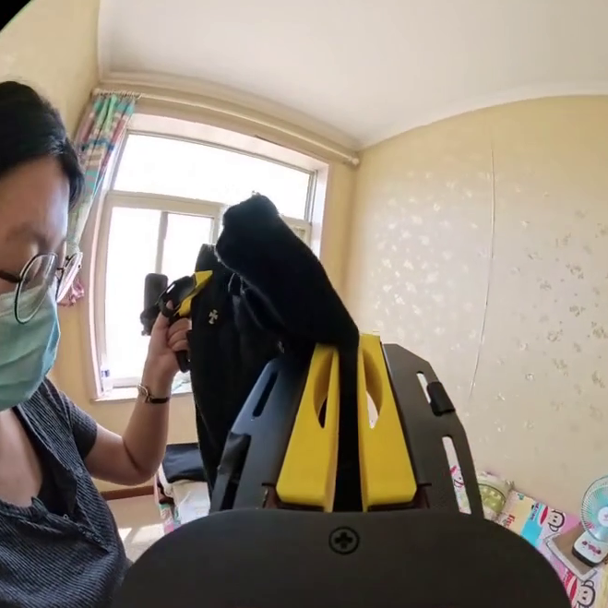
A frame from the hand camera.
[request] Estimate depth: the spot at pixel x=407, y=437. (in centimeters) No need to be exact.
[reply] Depth: 6 cm.
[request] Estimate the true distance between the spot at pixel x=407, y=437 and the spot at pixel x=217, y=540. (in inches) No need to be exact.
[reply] Roughly 2 in in a straight line.
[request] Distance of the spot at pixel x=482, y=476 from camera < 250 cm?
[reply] yes
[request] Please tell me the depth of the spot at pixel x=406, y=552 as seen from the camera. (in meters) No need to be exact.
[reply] 0.03 m from the camera.
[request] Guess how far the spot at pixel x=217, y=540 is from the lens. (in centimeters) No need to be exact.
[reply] It's about 4 cm away.
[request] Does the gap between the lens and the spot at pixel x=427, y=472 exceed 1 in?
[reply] yes
